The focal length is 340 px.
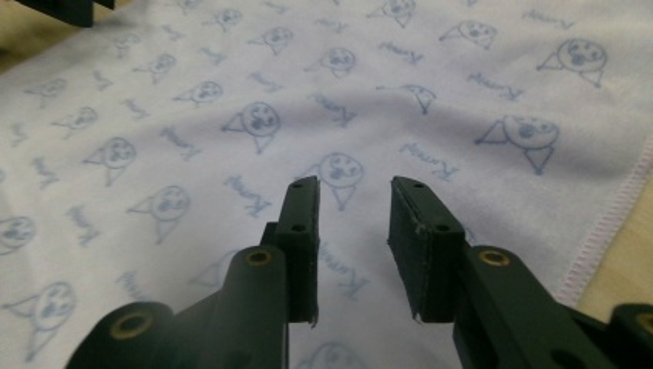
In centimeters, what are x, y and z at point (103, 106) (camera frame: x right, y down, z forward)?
(-13.9, -4.9, 20.9)

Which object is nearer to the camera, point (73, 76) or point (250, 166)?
point (250, 166)

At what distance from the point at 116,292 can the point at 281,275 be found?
0.100 m

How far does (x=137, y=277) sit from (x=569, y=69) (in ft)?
0.723

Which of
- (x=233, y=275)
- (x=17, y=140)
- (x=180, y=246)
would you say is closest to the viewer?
(x=233, y=275)

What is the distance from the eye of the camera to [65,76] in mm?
238

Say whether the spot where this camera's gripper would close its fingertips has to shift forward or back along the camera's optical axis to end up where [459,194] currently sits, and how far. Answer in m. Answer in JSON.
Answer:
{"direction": "forward", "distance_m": 0.031}

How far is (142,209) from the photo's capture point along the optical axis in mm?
160

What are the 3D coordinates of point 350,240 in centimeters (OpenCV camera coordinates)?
(1.0, 2.3, 13.5)

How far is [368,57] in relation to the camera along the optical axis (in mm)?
196

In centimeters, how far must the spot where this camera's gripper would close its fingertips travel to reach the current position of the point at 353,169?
4.7

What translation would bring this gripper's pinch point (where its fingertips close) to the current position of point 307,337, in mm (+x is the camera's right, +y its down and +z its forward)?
(-15, 48, 7)

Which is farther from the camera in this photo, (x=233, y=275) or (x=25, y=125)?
(x=25, y=125)

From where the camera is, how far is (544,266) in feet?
0.403

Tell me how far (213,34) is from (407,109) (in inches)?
6.07

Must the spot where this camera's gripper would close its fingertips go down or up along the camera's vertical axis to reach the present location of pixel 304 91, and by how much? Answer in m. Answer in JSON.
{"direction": "up", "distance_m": 0.058}

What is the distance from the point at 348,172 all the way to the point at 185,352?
0.112 meters

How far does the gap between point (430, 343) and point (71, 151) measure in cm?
20.9

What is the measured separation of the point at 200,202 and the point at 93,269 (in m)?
0.054

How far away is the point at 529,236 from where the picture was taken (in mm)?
129

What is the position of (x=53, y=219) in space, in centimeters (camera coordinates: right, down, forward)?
(-13.6, 1.7, 16.5)

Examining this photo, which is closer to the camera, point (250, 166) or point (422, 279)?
point (422, 279)

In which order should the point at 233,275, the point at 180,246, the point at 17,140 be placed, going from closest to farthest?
the point at 233,275 → the point at 180,246 → the point at 17,140

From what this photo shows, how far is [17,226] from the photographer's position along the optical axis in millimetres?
166

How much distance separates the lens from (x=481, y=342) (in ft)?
0.209

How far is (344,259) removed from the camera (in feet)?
0.438

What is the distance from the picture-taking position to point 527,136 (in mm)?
147
